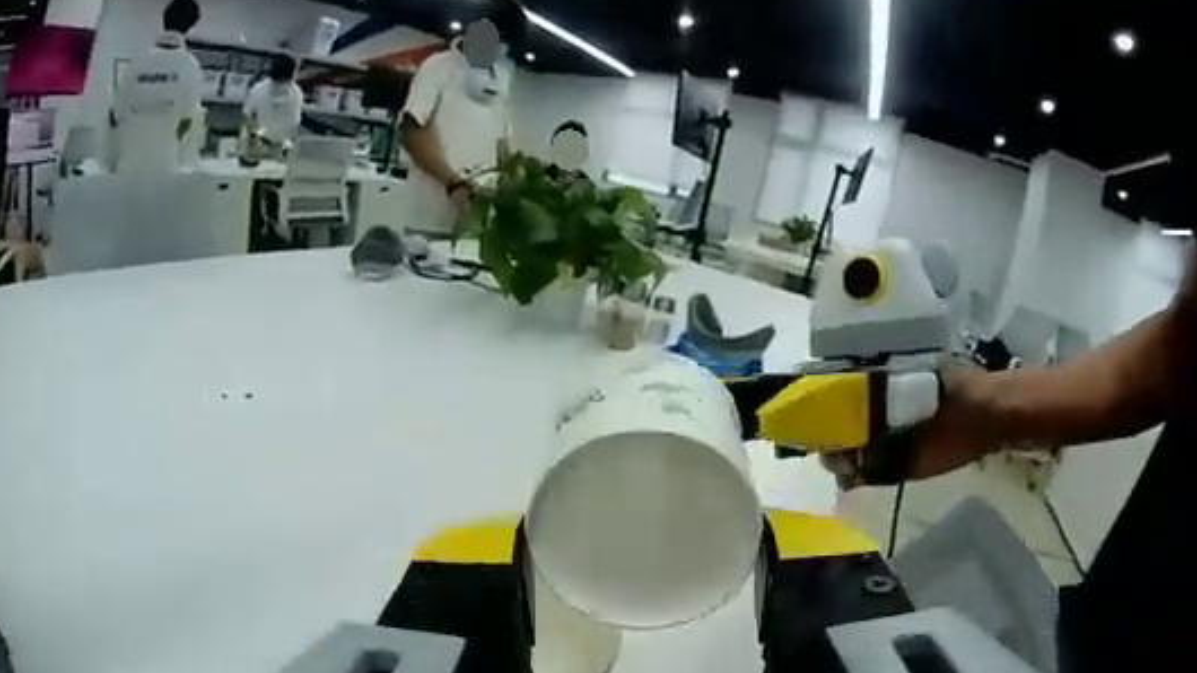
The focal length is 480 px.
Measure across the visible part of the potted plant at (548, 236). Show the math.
True size ≈ 38.2 cm
Edges: (466, 210), (663, 274)
Size in pixels = √((663 − 466)² + (274 − 210)²) = 207 px
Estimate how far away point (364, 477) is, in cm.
37.2
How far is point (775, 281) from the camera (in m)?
3.71
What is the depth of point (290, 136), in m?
2.81
